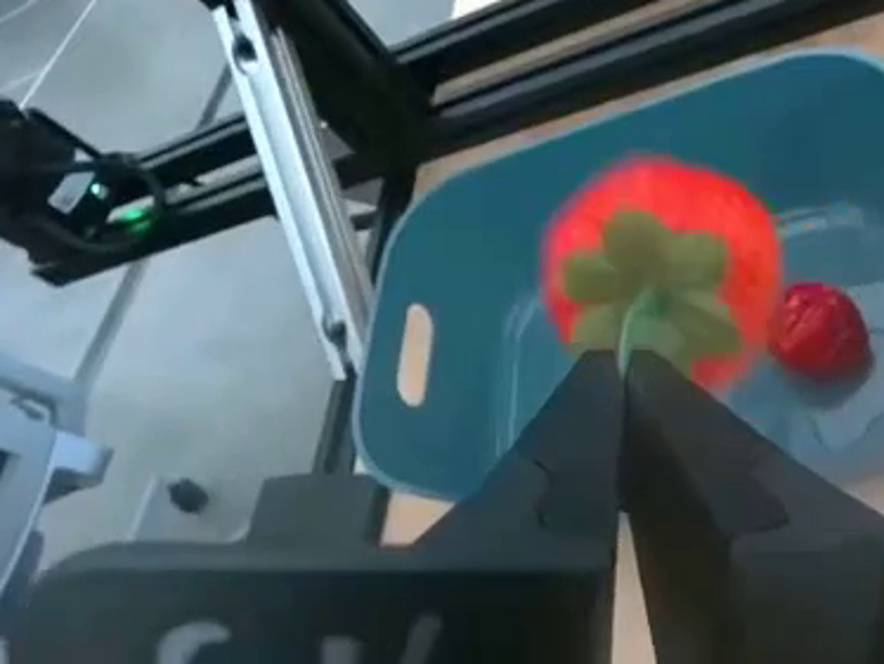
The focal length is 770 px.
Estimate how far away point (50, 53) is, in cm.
355.2
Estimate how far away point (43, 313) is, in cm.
235.6
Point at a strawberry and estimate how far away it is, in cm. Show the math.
Location: (819, 329)
Opposite edges: (820, 284), (820, 381)
Size in pixels = 381 - 284 = 97 px
Physical size: about 2.6 cm
Distance from the camera = focal length * physical size / size in pixels = 770 * 2.6 / 97 = 20.6 cm
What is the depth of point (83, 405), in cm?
108.4
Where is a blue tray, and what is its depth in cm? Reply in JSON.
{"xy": [802, 124], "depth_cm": 22.0}
